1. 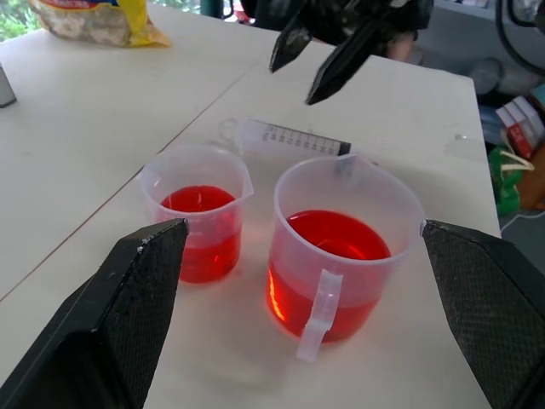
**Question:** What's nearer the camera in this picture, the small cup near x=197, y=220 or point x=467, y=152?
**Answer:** small cup near x=197, y=220

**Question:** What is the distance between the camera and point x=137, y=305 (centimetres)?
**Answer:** 7

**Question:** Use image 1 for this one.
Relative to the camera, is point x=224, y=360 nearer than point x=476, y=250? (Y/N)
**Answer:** N

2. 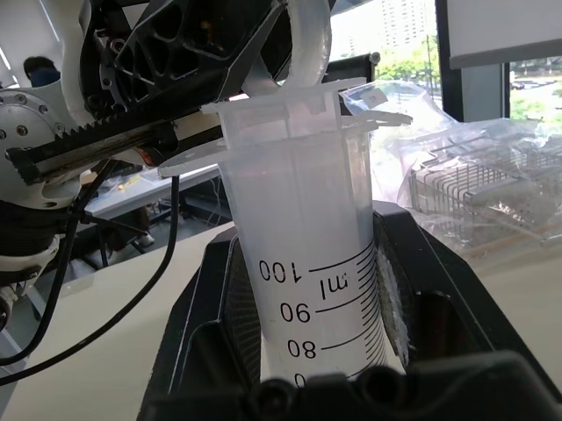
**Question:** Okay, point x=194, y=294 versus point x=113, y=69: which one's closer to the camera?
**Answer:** point x=194, y=294

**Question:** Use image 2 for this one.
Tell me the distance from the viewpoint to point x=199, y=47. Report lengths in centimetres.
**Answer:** 8

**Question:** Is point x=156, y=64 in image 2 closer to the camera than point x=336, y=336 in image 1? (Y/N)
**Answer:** Y

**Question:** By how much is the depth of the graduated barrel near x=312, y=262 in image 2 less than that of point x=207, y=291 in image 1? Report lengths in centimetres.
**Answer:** 19

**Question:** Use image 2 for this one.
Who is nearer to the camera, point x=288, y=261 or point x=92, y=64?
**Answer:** point x=288, y=261

